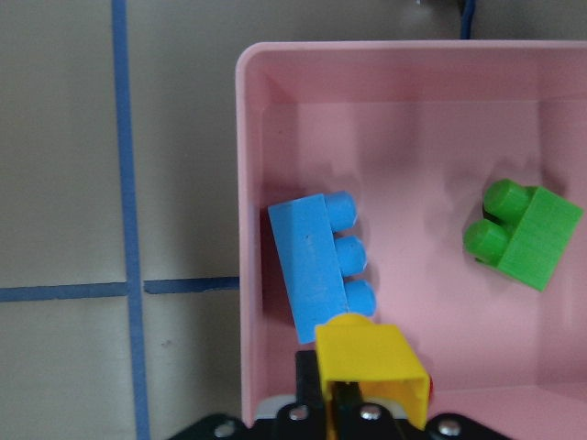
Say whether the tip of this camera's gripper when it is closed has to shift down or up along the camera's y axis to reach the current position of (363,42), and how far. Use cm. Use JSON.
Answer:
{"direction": "up", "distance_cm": 14.4}

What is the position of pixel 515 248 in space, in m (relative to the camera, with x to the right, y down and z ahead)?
(0.149, 0.018, 0.289)

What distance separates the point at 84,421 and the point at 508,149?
379 mm

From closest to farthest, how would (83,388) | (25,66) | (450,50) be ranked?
(450,50), (25,66), (83,388)

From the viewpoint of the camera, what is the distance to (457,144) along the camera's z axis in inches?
12.44

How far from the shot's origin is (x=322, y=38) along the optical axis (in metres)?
0.305

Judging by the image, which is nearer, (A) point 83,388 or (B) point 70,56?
(B) point 70,56

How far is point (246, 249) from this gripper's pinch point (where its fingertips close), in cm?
7.5

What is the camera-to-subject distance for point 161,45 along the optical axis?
299 millimetres

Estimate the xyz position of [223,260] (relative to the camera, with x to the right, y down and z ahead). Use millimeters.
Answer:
(-54, 29, 316)

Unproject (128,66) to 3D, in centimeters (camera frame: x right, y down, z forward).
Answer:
(-11.7, -10.9, 29.9)

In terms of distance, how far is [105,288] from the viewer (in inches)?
12.26

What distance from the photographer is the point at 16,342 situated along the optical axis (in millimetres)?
312

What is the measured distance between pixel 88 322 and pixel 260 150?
7.04 inches

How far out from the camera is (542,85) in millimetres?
281

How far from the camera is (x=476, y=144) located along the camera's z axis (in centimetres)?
31.7

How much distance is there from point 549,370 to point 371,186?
207 millimetres

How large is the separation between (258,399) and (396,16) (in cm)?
27.6

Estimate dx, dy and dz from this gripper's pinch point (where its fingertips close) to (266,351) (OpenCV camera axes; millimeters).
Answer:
(-34, 39, 156)

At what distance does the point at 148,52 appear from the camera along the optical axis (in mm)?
299

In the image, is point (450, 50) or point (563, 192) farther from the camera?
point (563, 192)

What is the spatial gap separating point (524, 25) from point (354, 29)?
4.98 inches

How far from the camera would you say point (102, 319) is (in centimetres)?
31.4

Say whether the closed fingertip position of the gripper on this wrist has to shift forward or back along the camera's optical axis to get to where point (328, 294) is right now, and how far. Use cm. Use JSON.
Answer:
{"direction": "forward", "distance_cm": 12.4}

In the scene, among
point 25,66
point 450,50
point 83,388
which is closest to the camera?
point 450,50

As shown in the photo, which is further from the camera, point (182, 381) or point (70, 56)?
point (182, 381)

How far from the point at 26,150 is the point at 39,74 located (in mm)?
54
